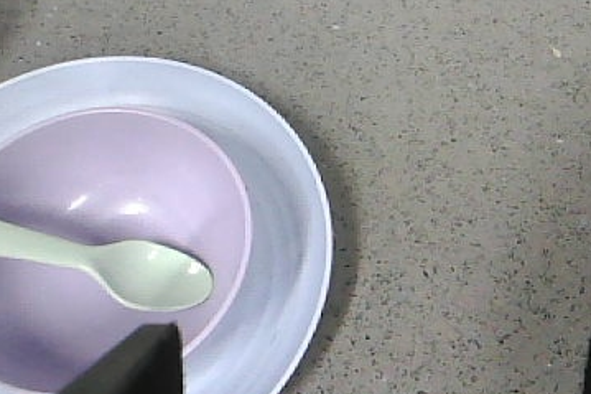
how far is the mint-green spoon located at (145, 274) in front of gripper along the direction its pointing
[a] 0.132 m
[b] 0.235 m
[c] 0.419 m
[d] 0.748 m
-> [b]
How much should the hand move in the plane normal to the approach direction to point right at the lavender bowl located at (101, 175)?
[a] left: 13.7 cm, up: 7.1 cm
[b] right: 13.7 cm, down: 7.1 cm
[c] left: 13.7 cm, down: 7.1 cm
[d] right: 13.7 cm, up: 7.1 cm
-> [c]
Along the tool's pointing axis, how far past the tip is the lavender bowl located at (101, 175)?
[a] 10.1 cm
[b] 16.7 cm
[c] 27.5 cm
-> [c]
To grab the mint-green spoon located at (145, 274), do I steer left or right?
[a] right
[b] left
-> [b]
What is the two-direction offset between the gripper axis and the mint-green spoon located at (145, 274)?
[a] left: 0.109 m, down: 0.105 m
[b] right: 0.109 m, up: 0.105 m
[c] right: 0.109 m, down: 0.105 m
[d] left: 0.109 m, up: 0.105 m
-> [a]
